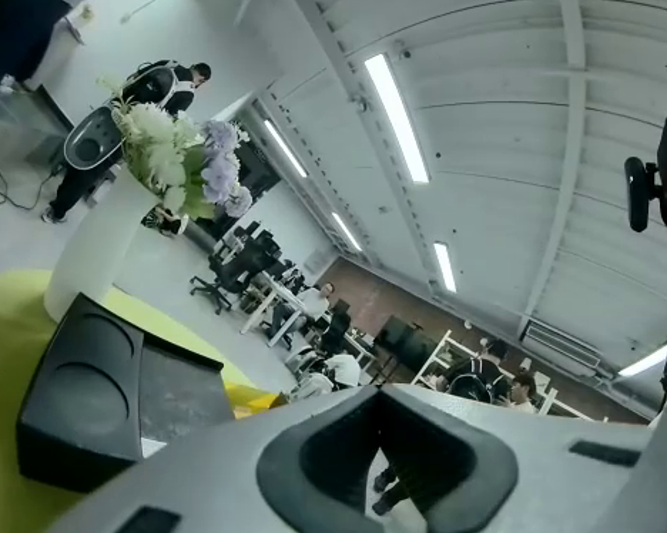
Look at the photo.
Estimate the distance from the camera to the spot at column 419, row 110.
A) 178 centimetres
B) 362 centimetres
A

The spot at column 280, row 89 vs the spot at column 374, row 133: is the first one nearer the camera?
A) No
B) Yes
A

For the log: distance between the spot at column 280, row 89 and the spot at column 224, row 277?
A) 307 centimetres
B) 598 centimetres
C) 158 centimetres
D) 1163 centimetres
A

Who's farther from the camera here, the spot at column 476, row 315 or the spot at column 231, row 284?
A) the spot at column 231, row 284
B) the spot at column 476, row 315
B

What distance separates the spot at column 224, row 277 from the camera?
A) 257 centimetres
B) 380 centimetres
A

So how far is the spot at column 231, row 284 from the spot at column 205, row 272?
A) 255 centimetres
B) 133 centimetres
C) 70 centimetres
B

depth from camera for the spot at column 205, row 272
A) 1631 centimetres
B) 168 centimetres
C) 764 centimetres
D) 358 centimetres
D

